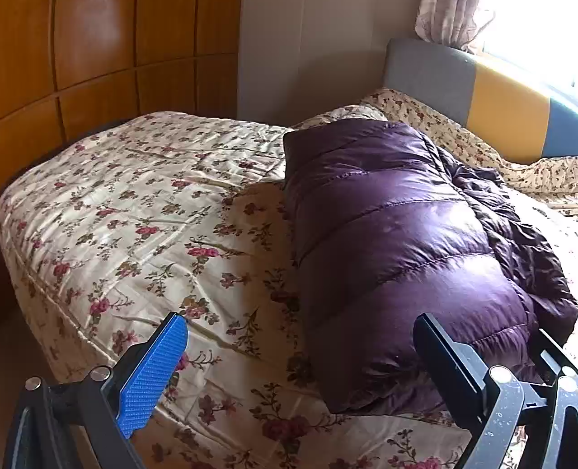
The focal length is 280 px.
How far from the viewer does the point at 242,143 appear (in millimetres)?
522

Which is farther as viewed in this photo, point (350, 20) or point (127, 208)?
point (350, 20)

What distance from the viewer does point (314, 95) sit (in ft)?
4.717

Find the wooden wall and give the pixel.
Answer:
[53,37]

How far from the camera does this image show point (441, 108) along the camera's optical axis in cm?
89.8

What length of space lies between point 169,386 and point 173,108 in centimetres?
138.4

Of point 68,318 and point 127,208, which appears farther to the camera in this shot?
point 127,208

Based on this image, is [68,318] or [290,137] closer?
[68,318]

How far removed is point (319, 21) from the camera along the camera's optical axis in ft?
3.849

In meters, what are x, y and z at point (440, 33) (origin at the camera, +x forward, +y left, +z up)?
(0.859, -0.655, 0.901)

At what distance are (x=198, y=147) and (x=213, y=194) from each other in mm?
192

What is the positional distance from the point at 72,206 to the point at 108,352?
0.903 ft

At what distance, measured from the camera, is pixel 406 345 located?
0.119m

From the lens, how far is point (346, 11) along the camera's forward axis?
1.082 metres

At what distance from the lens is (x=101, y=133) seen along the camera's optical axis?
0.565 meters

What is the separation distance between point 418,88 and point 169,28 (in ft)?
3.732

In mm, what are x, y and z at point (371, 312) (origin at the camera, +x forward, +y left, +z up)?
(140, -44, -41)

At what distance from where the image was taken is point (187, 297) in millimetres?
226
